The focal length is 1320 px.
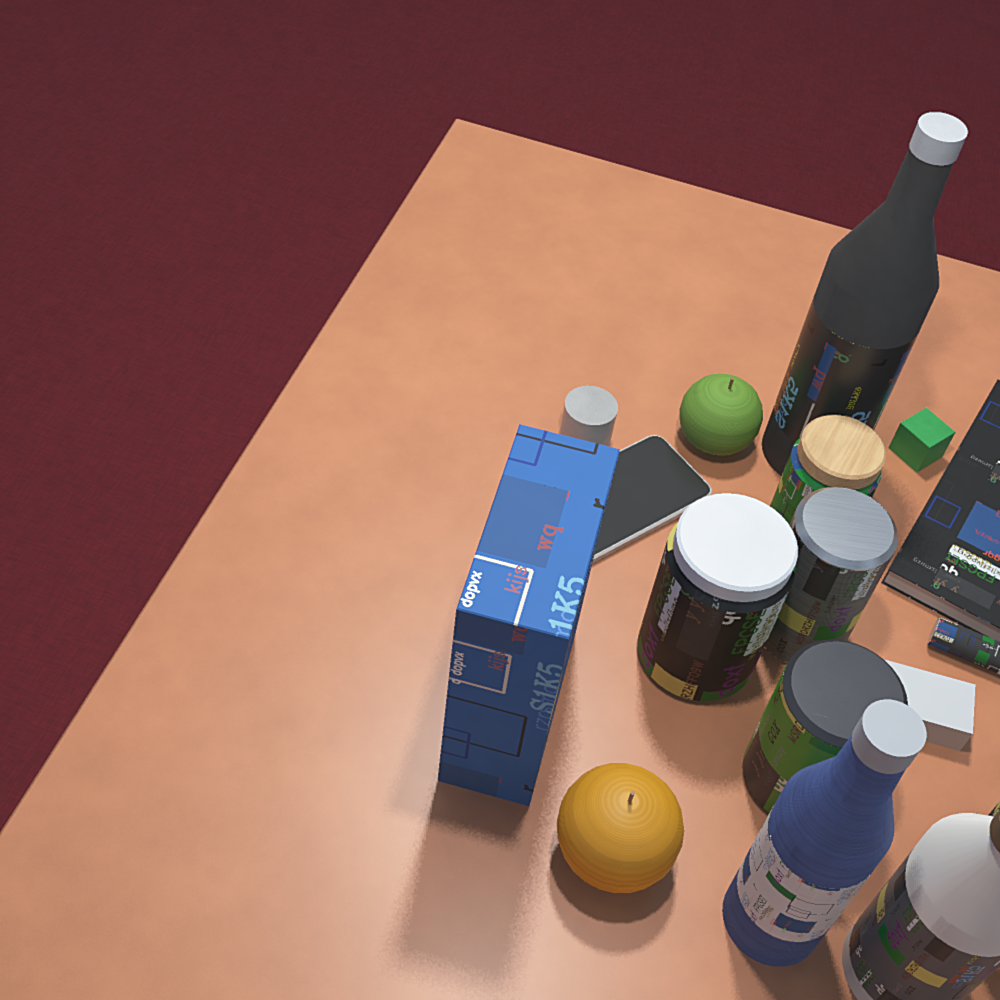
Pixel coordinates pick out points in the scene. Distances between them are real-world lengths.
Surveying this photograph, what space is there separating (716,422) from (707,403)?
0.052ft

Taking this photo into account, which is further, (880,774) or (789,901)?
(789,901)

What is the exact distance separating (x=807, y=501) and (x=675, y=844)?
0.233 meters

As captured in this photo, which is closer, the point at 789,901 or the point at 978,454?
the point at 789,901

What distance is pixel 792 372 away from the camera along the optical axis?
0.959 metres

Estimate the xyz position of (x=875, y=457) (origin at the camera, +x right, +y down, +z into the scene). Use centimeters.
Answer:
(25.6, -2.9, 89.9)

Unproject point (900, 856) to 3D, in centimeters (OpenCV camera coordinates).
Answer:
(25.0, 22.3, 82.4)

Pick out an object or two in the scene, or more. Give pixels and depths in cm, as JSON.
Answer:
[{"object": "can", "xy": [832, 567], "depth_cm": 81.6}, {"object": "cylinder", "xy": [589, 415], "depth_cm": 99.1}]

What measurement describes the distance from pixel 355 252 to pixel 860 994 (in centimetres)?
176.6

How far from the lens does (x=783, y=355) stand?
109.9cm

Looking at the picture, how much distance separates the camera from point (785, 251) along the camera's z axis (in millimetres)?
1185

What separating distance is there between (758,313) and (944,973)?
59.9cm

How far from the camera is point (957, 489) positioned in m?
0.999

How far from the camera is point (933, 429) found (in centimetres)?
101.7

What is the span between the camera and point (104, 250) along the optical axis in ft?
7.393

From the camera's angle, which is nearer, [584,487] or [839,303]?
[584,487]

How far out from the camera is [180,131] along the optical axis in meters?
2.477

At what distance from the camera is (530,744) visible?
0.764 m
